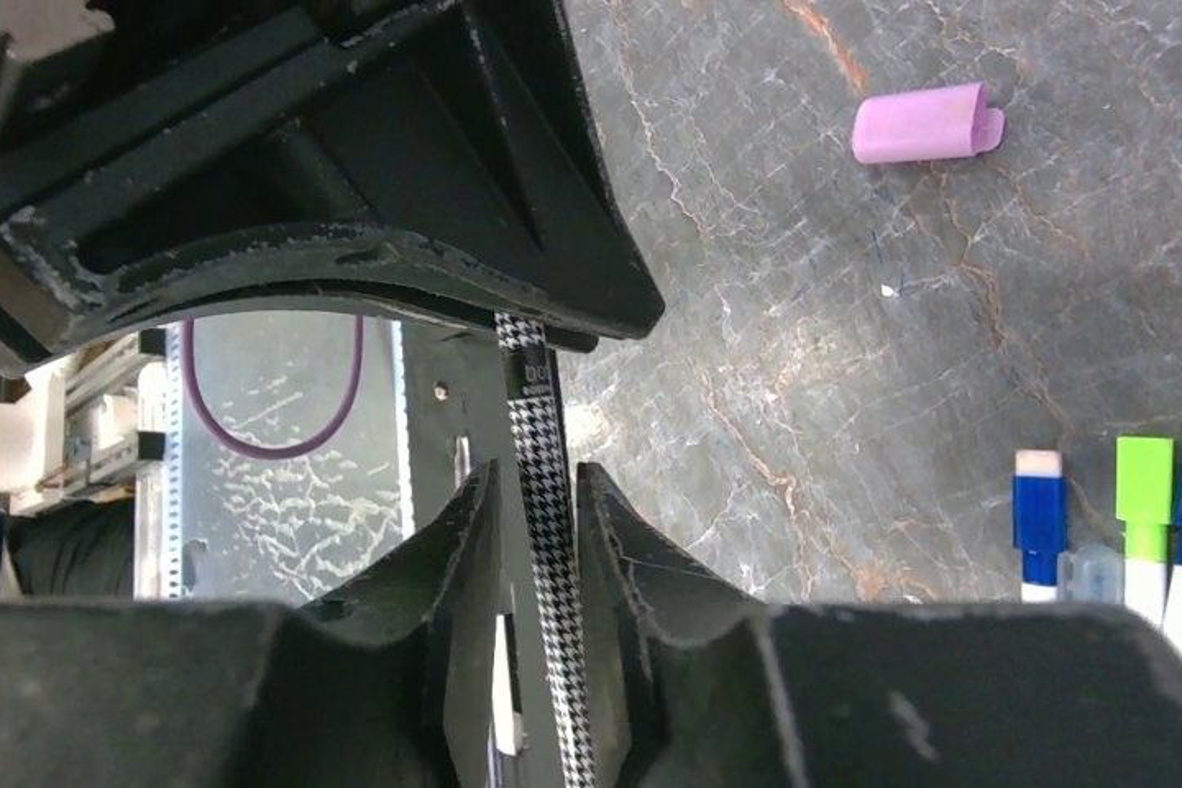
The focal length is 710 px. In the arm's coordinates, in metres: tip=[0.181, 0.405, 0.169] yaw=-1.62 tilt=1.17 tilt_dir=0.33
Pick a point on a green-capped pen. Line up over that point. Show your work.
Green-capped pen: at (1141, 452)
Spot straight below the gripper: (538, 476)
Offset right in the image ≈ 0.097 m
Offset up in the image ≈ 0.008 m
Image right, in the arm's axes = (cos(yaw), sin(yaw)) = (cos(-1.62), sin(-1.62)) = (-0.049, -0.999)
Image up, in the arm's axes = (-sin(yaw), cos(yaw)) = (0.999, -0.049)
Move = offset right · image right + offset up · image up = 0.097 · (-0.049, -0.999) + 0.008 · (0.999, -0.049) = (0.003, -0.097) m
Goal = tip + move = (0.181, 0.405) + (0.003, -0.097) = (0.184, 0.308) m
Distance to move = √(0.003² + (-0.097)²) = 0.097 m
Lined up to begin with (within 0.02 m)? 0.097 ≥ 0.02, so no
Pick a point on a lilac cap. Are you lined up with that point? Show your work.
Lilac cap: at (925, 123)
Spot straight below the gripper: (538, 476)
Offset right in the image ≈ 0.051 m
Offset up in the image ≈ 0.121 m
Image right, in the arm's axes = (cos(yaw), sin(yaw)) = (cos(-1.62), sin(-1.62)) = (-0.049, -0.999)
Image up, in the arm's axes = (-sin(yaw), cos(yaw)) = (0.999, -0.049)
Move = offset right · image right + offset up · image up = 0.051 · (-0.049, -0.999) + 0.121 · (0.999, -0.049) = (0.118, -0.057) m
Goal = tip + move = (0.181, 0.405) + (0.118, -0.057) = (0.299, 0.348) m
Distance to move = √(0.118² + (-0.057)²) = 0.131 m
Lined up (within 0.02 m)? 0.131 ≥ 0.02, so no
